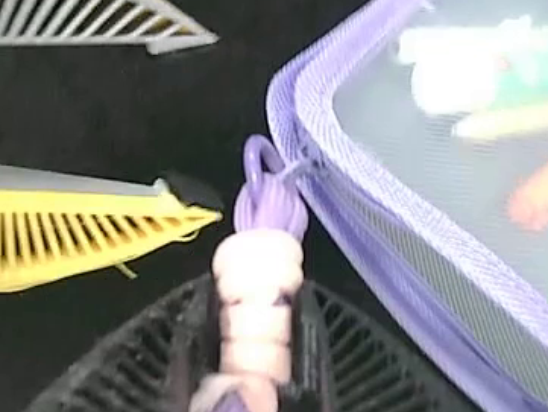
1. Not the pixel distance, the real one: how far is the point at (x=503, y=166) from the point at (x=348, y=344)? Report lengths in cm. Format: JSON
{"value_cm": 18.4}
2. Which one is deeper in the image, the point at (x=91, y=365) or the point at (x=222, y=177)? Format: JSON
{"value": "point at (x=222, y=177)"}
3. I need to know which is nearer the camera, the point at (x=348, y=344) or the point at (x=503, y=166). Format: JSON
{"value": "point at (x=348, y=344)"}
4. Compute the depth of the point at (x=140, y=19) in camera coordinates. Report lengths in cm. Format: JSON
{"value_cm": 14.7}
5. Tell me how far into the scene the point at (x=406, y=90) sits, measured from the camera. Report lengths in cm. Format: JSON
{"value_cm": 28.4}
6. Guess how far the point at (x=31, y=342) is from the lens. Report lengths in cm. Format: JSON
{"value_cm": 28.1}
